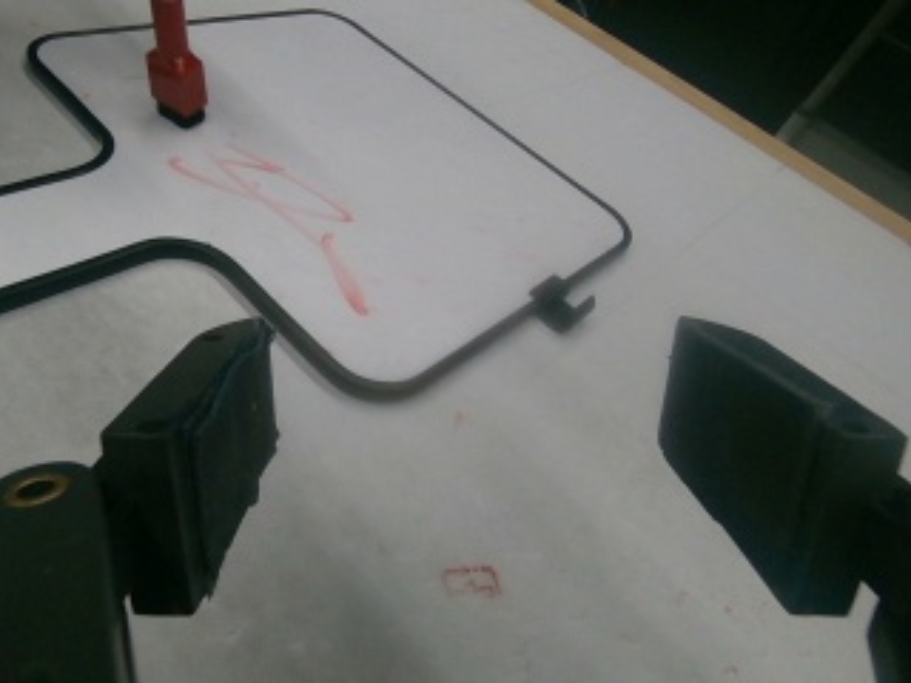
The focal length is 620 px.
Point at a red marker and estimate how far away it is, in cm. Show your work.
Pixel: (175, 66)
Edges: (150, 66), (198, 60)
Apparent size = √((198 - 150)² + (66 - 60)²) = 48 px
Actual size ≈ 1.6 cm
Distance from the camera = focal length · actual size / apparent size = 620 · 1.6 / 48 = 20.7 cm
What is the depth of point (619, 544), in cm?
16.3
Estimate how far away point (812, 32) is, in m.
1.36
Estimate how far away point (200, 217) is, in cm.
19.3
